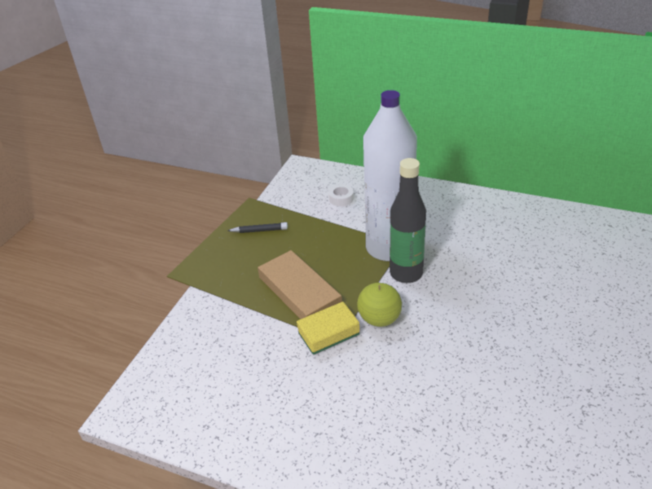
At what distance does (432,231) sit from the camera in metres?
1.240

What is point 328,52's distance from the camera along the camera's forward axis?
4.866ft

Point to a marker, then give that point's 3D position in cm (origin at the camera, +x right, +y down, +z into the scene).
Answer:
[260,227], at (-12.8, -3.3, 125.5)

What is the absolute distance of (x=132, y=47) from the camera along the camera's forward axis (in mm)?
2305

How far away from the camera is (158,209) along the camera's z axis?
2391 mm

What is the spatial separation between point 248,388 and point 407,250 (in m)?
0.345

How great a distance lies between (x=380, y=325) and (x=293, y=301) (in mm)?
150

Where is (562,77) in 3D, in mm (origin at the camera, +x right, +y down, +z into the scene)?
(485, -341, 1319)

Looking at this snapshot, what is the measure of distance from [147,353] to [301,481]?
34.7 centimetres

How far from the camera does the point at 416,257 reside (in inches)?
43.25

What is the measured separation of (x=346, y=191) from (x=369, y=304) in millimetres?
377

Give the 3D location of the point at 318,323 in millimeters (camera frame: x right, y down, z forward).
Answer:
(-12, 126, 1030)

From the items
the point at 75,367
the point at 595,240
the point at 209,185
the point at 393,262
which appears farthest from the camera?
the point at 209,185

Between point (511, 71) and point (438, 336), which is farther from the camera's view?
point (511, 71)

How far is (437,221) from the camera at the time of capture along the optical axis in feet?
4.139

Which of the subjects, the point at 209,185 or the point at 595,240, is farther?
the point at 209,185

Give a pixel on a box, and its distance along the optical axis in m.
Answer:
[298,285], 1.103 m

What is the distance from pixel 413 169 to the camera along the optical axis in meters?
0.998

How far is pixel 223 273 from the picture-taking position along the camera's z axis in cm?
117.8
